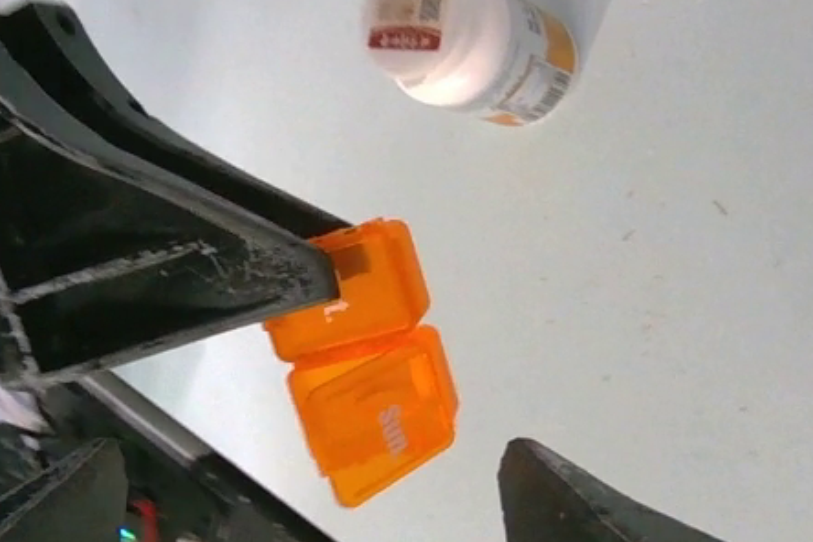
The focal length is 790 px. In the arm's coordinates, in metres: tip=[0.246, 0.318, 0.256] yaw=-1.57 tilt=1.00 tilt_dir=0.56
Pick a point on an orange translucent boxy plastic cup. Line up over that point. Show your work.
Orange translucent boxy plastic cup: pixel (367, 363)
Going straight down, the gripper lands at: (455, 420)
Offset right in the image: about -0.018 m
Offset up in the image: about 0.013 m
Image right, in the arm's axes = (cos(yaw), sin(yaw)) = (cos(-1.57), sin(-1.57)) = (0.001, -1.000)
Image up, in the arm's axes = (-sin(yaw), cos(yaw)) = (1.000, 0.001)
Move = offset right * image right + offset up * image up = -0.018 * (0.001, -1.000) + 0.013 * (1.000, 0.001) = (0.013, 0.018) m
Goal = tip + move = (0.246, 0.318) + (0.013, 0.018) = (0.259, 0.336) m
Length of the move = sqrt(0.013^2 + 0.018^2) = 0.022 m
Already lined up (within 0.02 m)? 0.022 >= 0.02, so no
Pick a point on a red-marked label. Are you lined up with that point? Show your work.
Red-marked label: pixel (405, 37)
Going straight down, the gripper lands at: (455, 420)
Offset right in the image: about -0.064 m
Offset up in the image: about 0.120 m
Image right, in the arm's axes = (cos(yaw), sin(yaw)) = (cos(-1.57), sin(-1.57)) = (0.001, -1.000)
Image up, in the arm's axes = (-sin(yaw), cos(yaw)) = (1.000, 0.001)
Move = offset right * image right + offset up * image up = -0.064 * (0.001, -1.000) + 0.120 * (1.000, 0.001) = (0.120, 0.064) m
Goal = tip + move = (0.246, 0.318) + (0.120, 0.064) = (0.366, 0.382) m
Length of the move = sqrt(0.120^2 + 0.064^2) = 0.136 m
Lined up (within 0.02 m)? 0.136 >= 0.02, so no
